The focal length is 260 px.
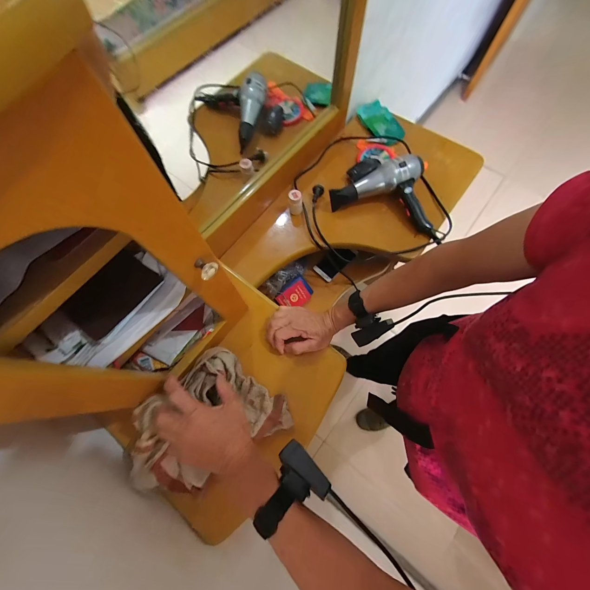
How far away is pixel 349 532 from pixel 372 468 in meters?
0.249

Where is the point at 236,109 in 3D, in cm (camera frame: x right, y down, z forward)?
(-18.8, -59.4, 83.5)

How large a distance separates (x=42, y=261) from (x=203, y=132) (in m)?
0.826

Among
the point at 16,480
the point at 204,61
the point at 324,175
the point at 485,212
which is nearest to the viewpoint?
the point at 16,480

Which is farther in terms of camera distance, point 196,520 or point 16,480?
point 196,520

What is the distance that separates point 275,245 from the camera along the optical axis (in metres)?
0.714

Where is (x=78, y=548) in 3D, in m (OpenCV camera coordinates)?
(-0.240, 0.281, 0.289)

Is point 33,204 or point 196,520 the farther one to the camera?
point 196,520

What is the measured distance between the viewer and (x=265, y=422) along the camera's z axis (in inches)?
16.90

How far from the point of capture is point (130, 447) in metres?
0.465

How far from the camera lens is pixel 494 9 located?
1440mm

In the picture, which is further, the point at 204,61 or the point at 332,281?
the point at 204,61

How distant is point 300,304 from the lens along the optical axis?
29.92 inches

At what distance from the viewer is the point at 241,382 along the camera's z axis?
460 mm

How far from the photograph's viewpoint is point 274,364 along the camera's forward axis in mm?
494

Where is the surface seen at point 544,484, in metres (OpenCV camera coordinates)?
(0.166, 0.126, 0.174)

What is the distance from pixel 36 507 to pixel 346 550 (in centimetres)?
35.0

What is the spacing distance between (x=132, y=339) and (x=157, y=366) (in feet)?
0.435

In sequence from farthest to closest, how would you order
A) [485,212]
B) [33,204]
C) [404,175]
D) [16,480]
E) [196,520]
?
[485,212] → [404,175] → [196,520] → [16,480] → [33,204]

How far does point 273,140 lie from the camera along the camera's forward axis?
2.761 feet

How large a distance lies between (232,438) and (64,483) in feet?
0.732

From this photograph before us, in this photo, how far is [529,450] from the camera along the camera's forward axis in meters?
0.188

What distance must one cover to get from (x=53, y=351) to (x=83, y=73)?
0.314 m
